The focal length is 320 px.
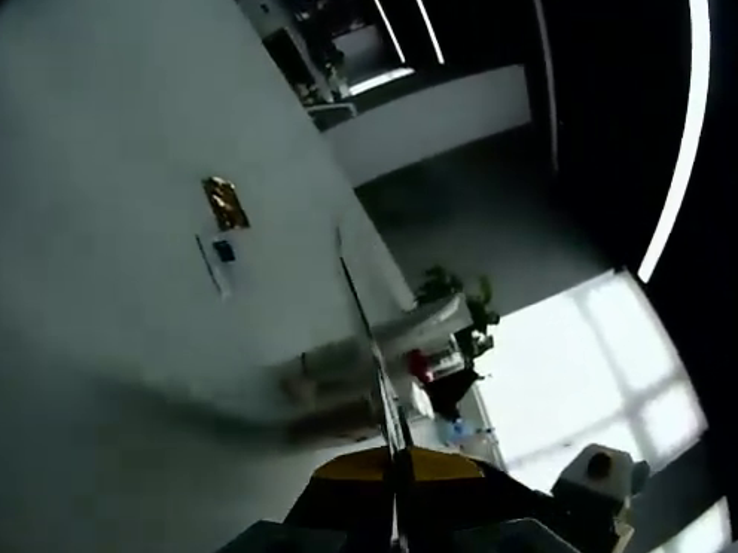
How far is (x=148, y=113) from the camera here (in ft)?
0.727

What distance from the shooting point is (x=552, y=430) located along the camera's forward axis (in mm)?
1868

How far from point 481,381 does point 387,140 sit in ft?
7.583

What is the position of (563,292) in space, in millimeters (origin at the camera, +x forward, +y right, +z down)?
(2390, 1698, 106)

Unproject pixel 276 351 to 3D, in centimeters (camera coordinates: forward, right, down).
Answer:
(30.2, -9.4, 7.4)

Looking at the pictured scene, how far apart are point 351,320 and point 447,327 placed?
1.077 feet

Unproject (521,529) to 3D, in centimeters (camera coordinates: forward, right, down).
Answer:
(4.4, 3.2, 5.3)

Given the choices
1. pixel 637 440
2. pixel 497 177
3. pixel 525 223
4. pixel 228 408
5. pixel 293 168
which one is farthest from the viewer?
pixel 497 177

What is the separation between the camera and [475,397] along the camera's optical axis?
2234 mm

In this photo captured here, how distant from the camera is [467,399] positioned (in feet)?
7.386

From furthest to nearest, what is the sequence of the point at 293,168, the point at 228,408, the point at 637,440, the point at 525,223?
the point at 525,223 > the point at 637,440 > the point at 293,168 > the point at 228,408

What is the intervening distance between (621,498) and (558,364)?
2415 mm

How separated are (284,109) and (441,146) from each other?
2.543m

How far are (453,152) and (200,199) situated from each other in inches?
142.67

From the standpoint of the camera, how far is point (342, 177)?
46.28 inches

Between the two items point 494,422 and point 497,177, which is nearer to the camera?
point 494,422

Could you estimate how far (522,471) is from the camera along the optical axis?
179.4cm

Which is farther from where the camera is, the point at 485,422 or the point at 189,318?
the point at 485,422

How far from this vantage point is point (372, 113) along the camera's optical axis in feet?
8.505

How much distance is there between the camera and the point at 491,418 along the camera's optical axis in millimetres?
2125

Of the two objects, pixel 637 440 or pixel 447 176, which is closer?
pixel 637 440

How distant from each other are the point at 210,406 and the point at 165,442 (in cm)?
5.1

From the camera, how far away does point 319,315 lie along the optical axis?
1.470 ft
